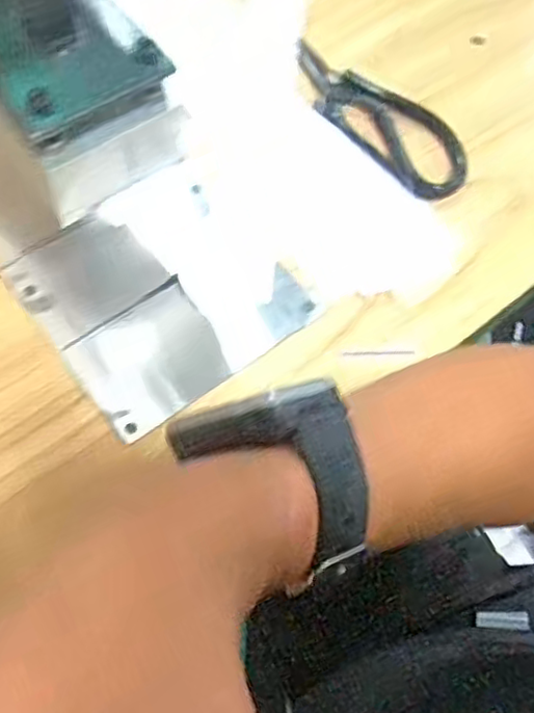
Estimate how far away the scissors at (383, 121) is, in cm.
47.7
